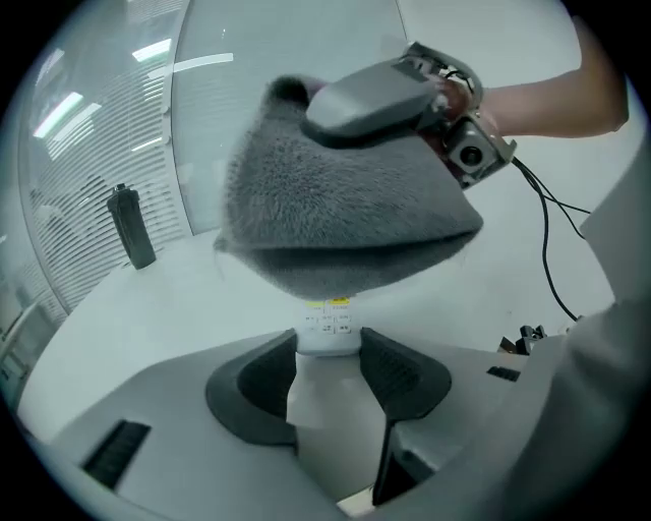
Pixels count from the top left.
### please estimate depth for the spot at pixel (359,369)
(A) 5.4 cm
(B) 28.3 cm
(C) 16.3 cm
(D) 9.4 cm
(D)

### I need to know: is the spot at pixel (317,402) nearer the camera than the spot at pixel (446,274) is?
(A) Yes
(B) No
(A)

### How much depth separates the spot at pixel (250,311) from the spot at pixel (195,216)?
(A) 27.0 cm
(B) 17.3 cm
(C) 42.2 cm
(D) 65.8 cm
(A)

### In three-dimensional space, how far apart are the spot at pixel (317,402) and the spot at pixel (250,311)?
(A) 9.9 cm
(B) 5.2 cm
(C) 36.5 cm
(D) 19.1 cm
(A)

### If I'm looking through this camera, how far away is the spot at pixel (200,158)?
(A) 34.6 cm
(B) 64.8 cm
(A)

### Guess how far the spot at pixel (201,181) is from the lens.
(A) 17.3 cm
(B) 37.6 cm
(C) 81.9 cm
(D) 8.0 cm
(B)

